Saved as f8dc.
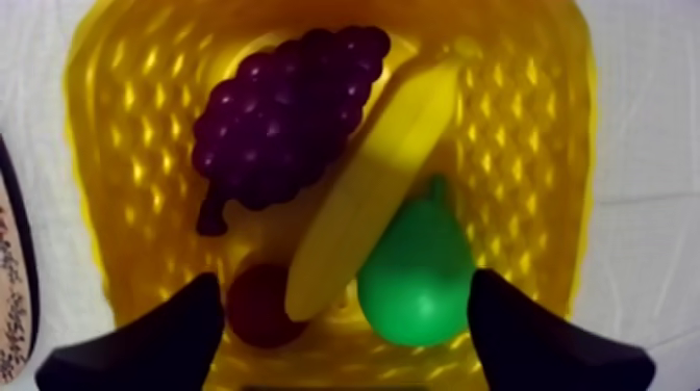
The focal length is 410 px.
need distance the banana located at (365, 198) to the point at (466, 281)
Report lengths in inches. About 2.5 inches
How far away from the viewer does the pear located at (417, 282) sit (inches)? About 7.4 inches
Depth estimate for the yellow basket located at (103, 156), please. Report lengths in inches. About 4.5 inches
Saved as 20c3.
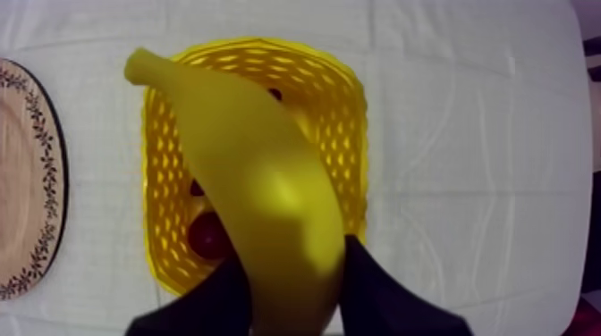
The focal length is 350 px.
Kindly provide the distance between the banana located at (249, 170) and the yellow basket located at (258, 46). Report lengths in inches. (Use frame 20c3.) About 7.9 inches
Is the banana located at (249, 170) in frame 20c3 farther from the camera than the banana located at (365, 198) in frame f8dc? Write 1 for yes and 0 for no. 0
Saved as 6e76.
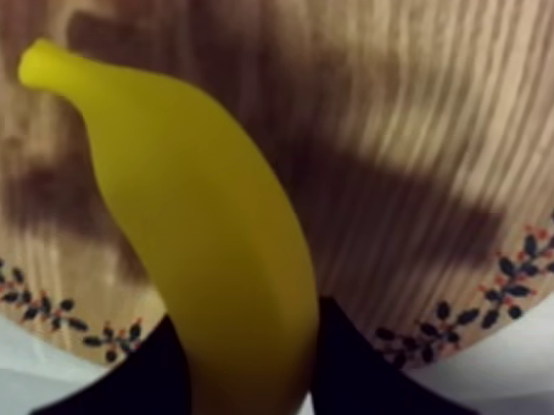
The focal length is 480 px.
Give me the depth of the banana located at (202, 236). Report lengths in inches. About 3.7 inches
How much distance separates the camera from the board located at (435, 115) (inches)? About 4.9 inches
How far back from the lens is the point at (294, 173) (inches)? About 5.5 inches
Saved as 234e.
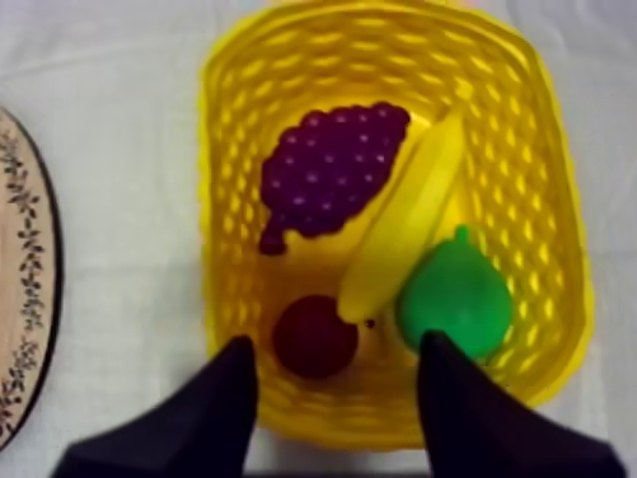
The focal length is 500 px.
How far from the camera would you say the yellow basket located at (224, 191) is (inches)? About 9.2 inches
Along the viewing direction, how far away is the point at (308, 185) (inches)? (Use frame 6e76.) About 5.5 inches
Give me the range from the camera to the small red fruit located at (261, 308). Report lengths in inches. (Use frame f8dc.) About 7.8 inches
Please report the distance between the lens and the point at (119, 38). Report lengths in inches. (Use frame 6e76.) About 4.8 inches
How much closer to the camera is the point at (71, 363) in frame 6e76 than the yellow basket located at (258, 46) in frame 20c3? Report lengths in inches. 2.6 inches
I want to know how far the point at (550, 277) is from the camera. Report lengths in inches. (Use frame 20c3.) About 18.4 inches
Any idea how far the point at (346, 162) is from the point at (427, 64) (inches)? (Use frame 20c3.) About 7.6 inches
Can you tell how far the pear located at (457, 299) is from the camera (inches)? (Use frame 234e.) About 9.9 inches
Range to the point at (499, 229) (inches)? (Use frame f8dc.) About 7.8 inches
